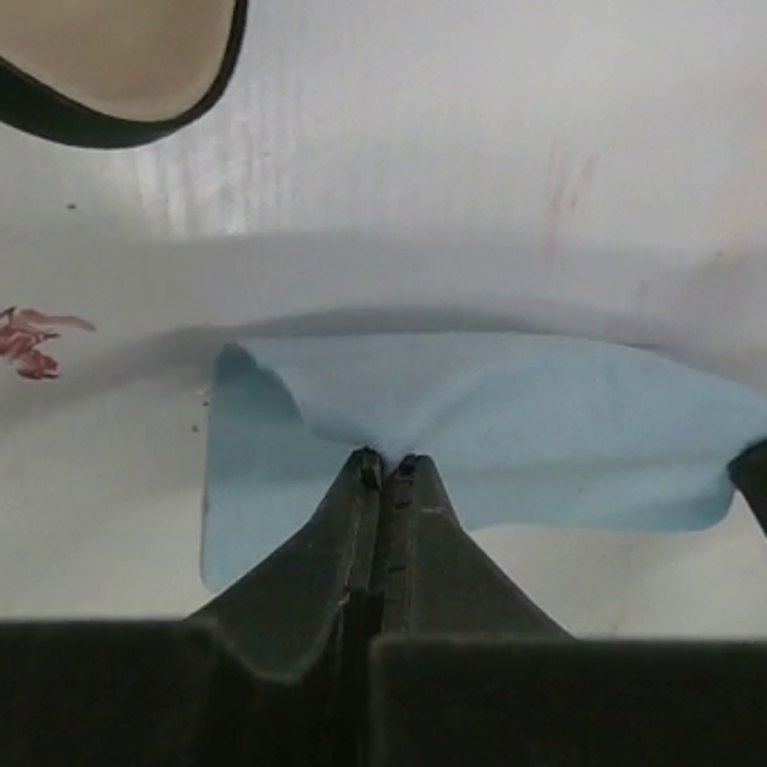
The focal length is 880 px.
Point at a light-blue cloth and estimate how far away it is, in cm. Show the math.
Position in the image: (568, 431)
Opposite edges: (207, 467), (761, 397)
Span in the image = √((761 − 207)² + (467 − 397)²) = 558 px
Real span ≈ 12.6 cm
Depth = focal length × real span ÷ span in the image = 880 × 12.6 ÷ 558 = 19.9 cm
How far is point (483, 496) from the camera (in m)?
0.180
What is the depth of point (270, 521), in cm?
19.1
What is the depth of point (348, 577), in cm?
9.1
